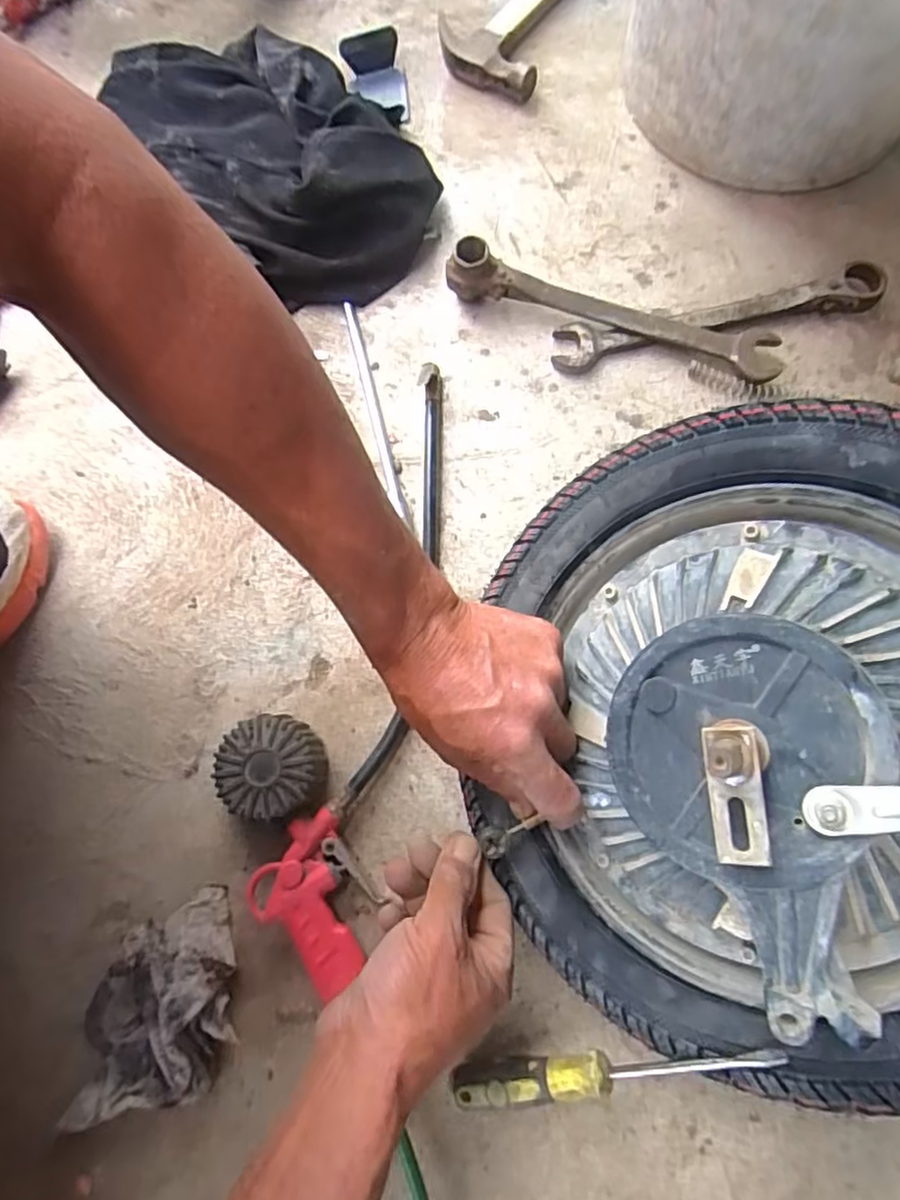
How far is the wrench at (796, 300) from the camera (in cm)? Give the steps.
Edge pixels: (553, 354), (888, 281)
Physical size across the line of sight ≈ 28.4 cm
Size in pixels = √((888 - 553)² + (354 - 281)²) = 343 px
Focal length ≈ 660 px
Depth = focal length × physical size / size in pixels = 660 × 28.4 / 343 = 54.6 cm
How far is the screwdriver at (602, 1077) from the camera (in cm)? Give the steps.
Edge pixels: (450, 1088), (785, 1054)
Physical size across the line of sight ≈ 18.4 cm
Size in pixels = √((785 - 450)² + (1088 - 1054)²) = 337 px
Depth = focal length × physical size / size in pixels = 660 × 18.4 / 337 = 36.0 cm
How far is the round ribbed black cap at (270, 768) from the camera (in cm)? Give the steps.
Edge pixels: (212, 768), (329, 768)
Physical size across the line of sight ≈ 8.1 cm
Size in pixels = 329 - 212 = 117 px
Depth = focal length × physical size / size in pixels = 660 × 8.1 / 117 = 45.7 cm
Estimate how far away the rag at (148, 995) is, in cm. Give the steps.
Edge pixels: (224, 886), (60, 1133)
Physical size across the line of sight ≈ 18.9 cm
Size in pixels = √((224 - 60)² + (1133 - 886)²) = 296 px
Depth = focal length × physical size / size in pixels = 660 × 18.9 / 296 = 42.1 cm
